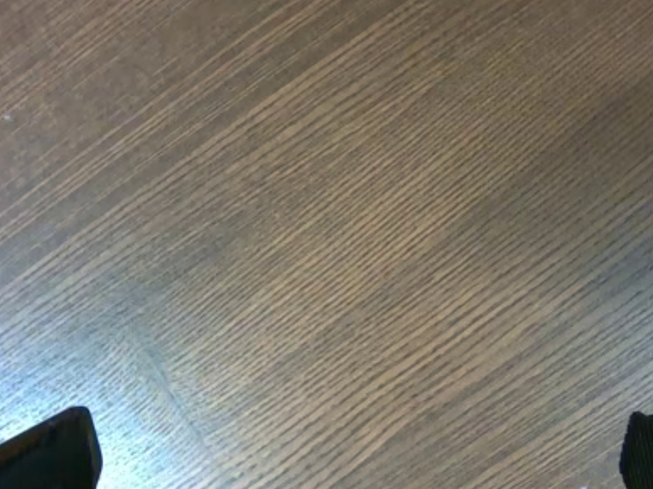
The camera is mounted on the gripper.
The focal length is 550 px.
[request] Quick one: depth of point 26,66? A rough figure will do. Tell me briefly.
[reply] Roughly 24 cm.
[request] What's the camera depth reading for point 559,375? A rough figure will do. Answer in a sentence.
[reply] I'd say 21 cm.
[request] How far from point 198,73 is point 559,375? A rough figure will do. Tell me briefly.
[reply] Just about 19 cm.
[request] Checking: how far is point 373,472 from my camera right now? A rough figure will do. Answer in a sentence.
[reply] The depth is 22 cm.
